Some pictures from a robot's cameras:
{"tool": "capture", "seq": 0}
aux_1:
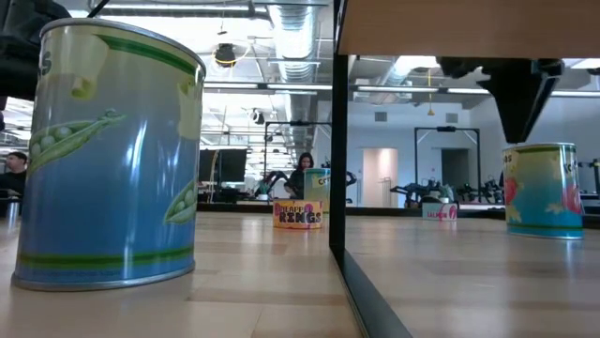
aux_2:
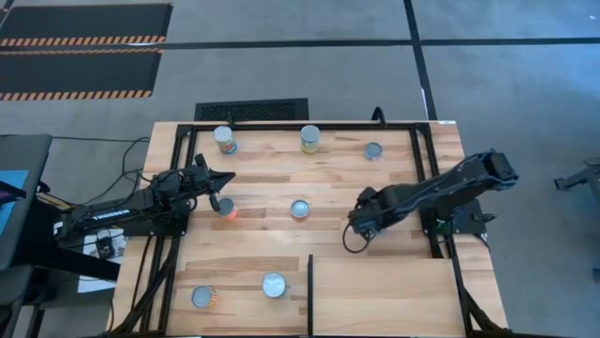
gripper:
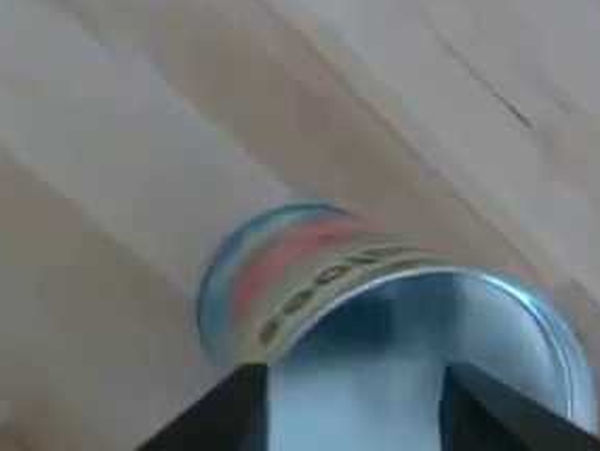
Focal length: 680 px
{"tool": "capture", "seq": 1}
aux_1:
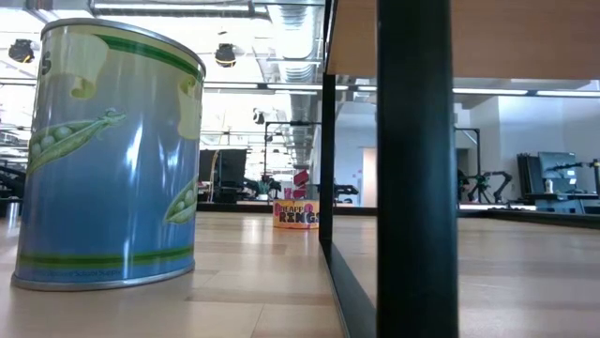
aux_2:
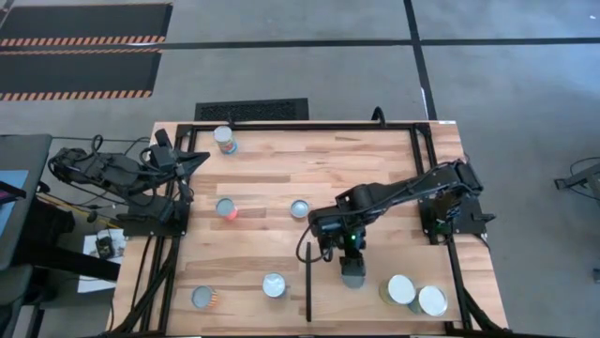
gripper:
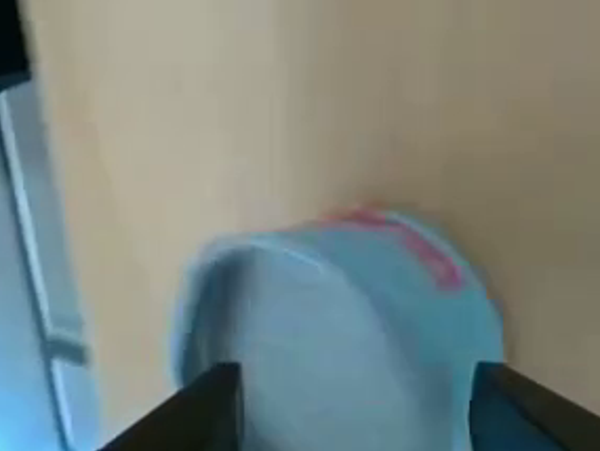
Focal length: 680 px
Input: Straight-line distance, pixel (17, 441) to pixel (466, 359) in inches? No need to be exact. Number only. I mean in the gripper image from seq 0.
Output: 6
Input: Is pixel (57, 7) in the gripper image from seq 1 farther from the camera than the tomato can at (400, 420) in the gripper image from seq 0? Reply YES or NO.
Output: YES
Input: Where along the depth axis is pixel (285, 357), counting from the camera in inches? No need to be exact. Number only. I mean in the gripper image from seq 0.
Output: 5
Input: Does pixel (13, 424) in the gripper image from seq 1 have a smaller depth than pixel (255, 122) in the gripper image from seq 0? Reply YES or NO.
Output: NO
